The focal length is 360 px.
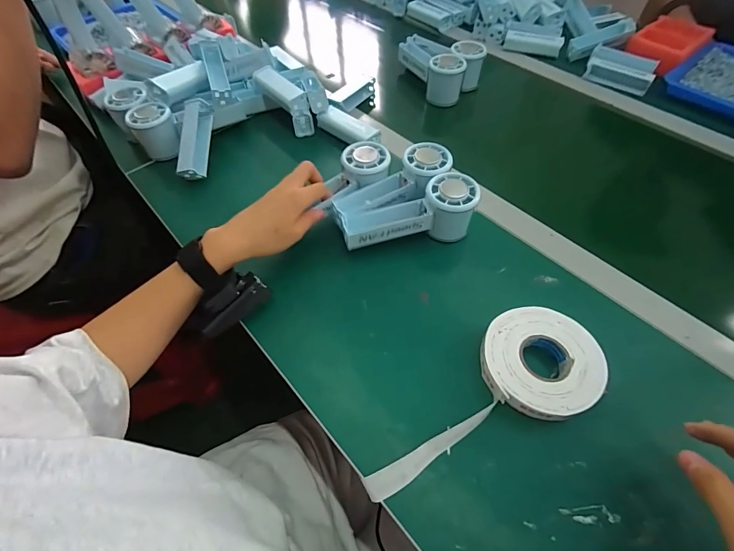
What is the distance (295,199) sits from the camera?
36.4cm

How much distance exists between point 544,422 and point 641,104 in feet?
1.853

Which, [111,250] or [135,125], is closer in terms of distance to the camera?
[135,125]

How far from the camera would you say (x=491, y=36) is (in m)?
0.694

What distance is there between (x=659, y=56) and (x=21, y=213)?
1028 mm

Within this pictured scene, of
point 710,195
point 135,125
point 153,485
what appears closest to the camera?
point 153,485

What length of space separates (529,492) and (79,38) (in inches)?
32.27

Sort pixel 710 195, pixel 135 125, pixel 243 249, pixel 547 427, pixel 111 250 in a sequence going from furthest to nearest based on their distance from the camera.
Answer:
pixel 710 195
pixel 111 250
pixel 135 125
pixel 243 249
pixel 547 427

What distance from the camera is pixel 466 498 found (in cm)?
27.7

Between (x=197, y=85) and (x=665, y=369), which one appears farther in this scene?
(x=197, y=85)

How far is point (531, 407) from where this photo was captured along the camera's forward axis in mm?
298

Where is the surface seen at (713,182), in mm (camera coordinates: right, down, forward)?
(860, -230, 896)

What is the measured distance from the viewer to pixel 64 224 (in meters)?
0.574

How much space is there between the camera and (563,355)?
328 millimetres

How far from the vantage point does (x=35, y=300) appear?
0.600m

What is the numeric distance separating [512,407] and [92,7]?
2.515 feet

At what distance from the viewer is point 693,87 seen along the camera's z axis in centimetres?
58.7

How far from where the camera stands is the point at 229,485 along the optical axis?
0.325 meters

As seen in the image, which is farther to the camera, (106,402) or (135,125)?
(135,125)

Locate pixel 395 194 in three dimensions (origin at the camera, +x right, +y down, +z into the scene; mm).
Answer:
(34, -95, 421)

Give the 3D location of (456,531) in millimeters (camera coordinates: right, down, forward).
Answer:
(66, 188, 264)

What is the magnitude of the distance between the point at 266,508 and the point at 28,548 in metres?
0.202

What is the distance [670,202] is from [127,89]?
125.7 centimetres
